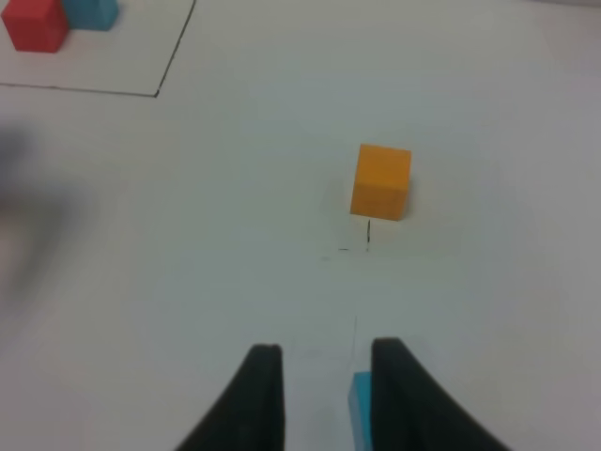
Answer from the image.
What is the lateral distance, with direction, from the gripper tips to the blue cube located at x=362, y=413?
=> Right 3.2 centimeters
What's the approach-axis offset to the blue cube located at x=362, y=413 from the fingertips?
=> 16.1 centimeters
